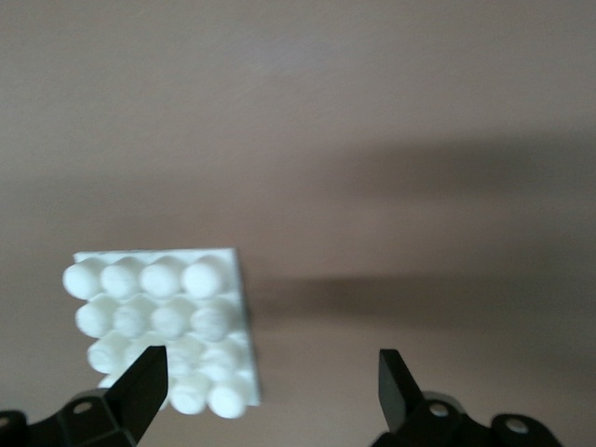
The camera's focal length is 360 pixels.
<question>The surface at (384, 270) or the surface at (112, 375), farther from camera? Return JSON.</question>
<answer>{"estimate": "surface at (112, 375)"}</answer>
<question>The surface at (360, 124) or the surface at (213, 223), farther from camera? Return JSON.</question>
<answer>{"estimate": "surface at (213, 223)"}</answer>
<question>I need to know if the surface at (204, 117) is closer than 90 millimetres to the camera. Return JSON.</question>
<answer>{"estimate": false}</answer>
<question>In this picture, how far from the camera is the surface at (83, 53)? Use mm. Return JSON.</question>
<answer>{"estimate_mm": 226}</answer>
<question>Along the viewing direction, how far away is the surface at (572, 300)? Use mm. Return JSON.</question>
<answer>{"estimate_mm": 207}</answer>
